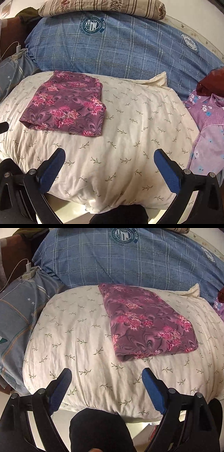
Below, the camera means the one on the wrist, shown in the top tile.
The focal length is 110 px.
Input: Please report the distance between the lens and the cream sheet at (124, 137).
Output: 242 mm.
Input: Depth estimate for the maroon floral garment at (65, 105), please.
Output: 224 mm.
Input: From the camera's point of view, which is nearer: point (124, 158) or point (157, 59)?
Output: Point (124, 158).
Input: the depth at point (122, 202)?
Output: 147 mm.
